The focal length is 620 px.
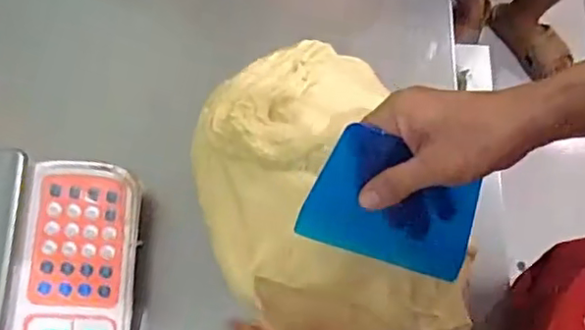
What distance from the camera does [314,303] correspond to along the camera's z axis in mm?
551

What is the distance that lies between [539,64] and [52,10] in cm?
124.7

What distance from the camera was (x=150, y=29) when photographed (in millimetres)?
749

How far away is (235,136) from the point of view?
567 millimetres

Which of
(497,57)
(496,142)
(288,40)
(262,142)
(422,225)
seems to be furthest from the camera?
(497,57)

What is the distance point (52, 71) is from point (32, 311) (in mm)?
341

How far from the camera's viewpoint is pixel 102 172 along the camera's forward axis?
598 mm

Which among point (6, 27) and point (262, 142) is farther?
point (6, 27)

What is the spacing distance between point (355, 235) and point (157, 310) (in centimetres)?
24.6

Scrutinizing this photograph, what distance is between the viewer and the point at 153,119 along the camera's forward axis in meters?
0.769

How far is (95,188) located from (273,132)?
7.13 inches

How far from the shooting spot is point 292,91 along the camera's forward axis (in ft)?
1.886

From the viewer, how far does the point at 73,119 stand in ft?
2.517

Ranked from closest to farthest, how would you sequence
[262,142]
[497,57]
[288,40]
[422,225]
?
[422,225] → [262,142] → [288,40] → [497,57]

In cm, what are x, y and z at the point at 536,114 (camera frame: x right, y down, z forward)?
(16.8, -3.5, 42.8)

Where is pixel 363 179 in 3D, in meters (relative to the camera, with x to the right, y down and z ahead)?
(0.054, 0.011, 0.473)

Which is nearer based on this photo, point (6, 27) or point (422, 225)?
point (422, 225)

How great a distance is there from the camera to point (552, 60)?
1.594 meters

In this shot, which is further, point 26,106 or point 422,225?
point 26,106

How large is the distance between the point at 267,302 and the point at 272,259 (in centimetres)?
3.8

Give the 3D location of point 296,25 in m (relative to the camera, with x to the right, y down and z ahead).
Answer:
(0.005, -0.164, 0.730)

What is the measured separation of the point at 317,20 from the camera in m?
0.727

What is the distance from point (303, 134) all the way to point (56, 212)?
0.237m
